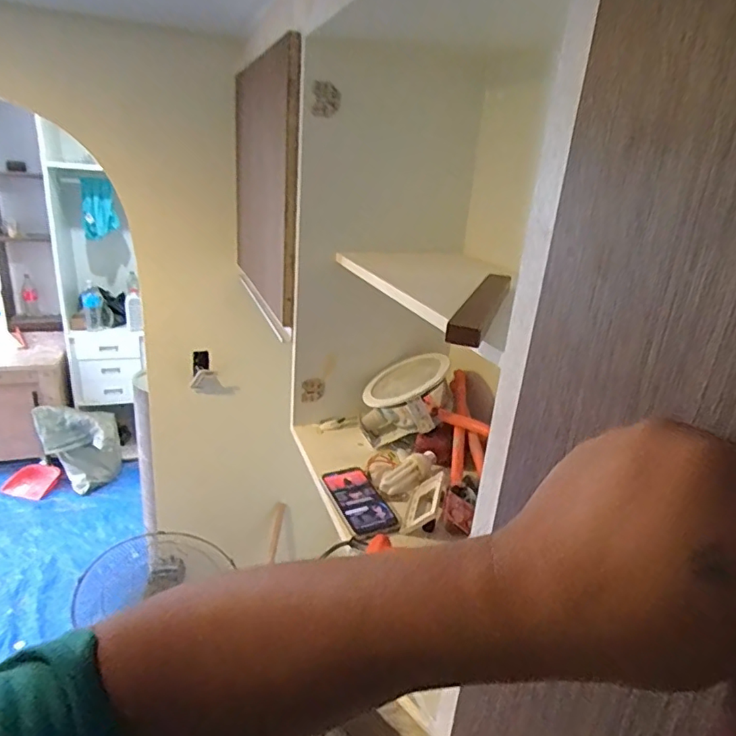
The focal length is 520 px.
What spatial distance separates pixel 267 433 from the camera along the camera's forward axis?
1.845m

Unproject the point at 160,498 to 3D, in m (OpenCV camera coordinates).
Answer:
(-0.715, 0.448, 1.793)

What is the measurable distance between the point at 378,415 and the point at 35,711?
0.816m

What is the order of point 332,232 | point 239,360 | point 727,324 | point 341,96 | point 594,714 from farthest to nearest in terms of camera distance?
point 239,360 > point 332,232 > point 341,96 > point 594,714 > point 727,324

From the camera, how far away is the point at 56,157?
2.366 meters

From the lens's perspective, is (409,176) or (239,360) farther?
(239,360)

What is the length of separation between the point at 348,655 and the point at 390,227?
85.2 cm

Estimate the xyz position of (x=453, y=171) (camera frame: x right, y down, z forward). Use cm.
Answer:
(15.6, -36.1, 95.5)

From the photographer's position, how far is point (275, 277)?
99.8 centimetres

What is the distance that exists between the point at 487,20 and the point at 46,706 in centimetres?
100.0

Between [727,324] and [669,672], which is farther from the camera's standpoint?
[727,324]

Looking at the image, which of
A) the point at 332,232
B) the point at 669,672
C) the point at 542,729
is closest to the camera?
the point at 669,672

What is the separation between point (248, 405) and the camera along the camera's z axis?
1.785m

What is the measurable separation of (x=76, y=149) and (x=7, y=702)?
2636mm

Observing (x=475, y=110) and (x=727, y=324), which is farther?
(x=475, y=110)

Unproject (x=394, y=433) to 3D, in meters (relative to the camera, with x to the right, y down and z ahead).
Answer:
(0.051, 0.127, 1.012)

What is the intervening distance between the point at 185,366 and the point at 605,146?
5.118 feet

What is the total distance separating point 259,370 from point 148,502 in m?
0.663

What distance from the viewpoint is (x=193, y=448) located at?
5.867 ft

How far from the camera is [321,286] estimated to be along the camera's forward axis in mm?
969

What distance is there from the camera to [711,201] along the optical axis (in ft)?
0.700

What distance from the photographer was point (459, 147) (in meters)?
0.942

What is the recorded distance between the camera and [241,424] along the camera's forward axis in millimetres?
1808
